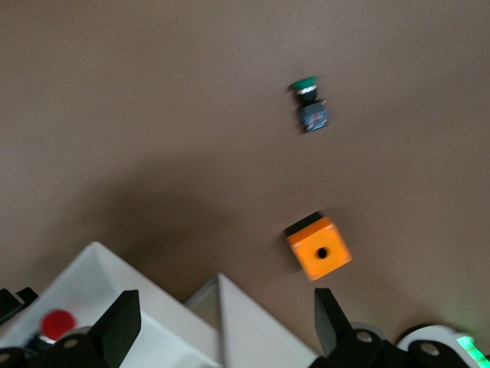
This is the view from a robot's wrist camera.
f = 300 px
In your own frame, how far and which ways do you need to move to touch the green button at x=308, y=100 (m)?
0.108 meters to the right, 0.156 meters up and 0.312 meters forward.
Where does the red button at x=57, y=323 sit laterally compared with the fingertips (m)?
0.211 meters to the left.
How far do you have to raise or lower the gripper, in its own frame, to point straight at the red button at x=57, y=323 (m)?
0.124 meters down.
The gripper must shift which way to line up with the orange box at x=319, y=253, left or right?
Right.
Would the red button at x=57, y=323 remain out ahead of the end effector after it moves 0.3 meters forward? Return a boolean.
False
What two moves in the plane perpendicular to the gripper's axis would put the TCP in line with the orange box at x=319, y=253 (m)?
0.135 meters to the right and 0.091 meters down.
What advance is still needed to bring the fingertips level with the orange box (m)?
0.319 meters.
